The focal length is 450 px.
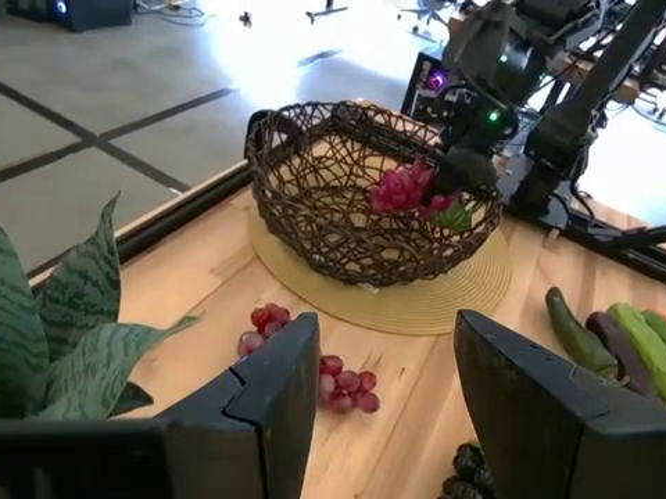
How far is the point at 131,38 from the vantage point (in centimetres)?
306.8

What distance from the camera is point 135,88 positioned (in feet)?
8.37

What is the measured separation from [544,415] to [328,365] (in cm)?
34.0

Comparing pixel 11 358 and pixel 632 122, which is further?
pixel 632 122

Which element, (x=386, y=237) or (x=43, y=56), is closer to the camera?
(x=386, y=237)

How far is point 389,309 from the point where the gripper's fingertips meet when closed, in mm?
407

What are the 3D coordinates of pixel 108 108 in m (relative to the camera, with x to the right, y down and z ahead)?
(-1.146, -0.721, 2.327)

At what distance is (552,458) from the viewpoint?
6.4 cm

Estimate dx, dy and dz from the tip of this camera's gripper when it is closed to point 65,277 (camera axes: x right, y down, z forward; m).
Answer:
(-0.151, -0.005, 0.125)

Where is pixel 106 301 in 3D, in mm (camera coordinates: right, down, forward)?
(-117, 27, 234)

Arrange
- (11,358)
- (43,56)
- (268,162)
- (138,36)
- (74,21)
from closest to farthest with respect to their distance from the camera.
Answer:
(11,358) < (268,162) < (43,56) < (74,21) < (138,36)

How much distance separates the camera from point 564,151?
645 millimetres

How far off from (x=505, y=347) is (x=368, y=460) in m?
0.33

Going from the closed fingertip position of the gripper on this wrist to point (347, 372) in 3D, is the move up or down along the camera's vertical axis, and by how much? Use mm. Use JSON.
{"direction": "down", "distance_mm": 89}

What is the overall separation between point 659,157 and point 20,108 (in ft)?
13.71

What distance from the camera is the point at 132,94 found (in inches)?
98.02

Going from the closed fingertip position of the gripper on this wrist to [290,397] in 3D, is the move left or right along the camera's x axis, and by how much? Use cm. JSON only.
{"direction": "left", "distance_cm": 2.0}

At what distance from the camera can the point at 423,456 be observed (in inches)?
15.22

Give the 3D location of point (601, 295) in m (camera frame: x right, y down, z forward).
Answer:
(0.374, 0.065, 0.611)

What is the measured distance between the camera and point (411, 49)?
4.30 meters

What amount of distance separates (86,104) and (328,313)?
235.3cm

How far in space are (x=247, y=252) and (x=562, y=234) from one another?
0.50 metres

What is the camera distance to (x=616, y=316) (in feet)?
1.74

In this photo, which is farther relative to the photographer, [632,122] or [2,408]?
[632,122]

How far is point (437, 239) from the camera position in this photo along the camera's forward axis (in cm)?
57.6

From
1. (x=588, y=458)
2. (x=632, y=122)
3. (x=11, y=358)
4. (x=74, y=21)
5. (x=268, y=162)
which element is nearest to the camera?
(x=588, y=458)

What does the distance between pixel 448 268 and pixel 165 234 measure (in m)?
0.33
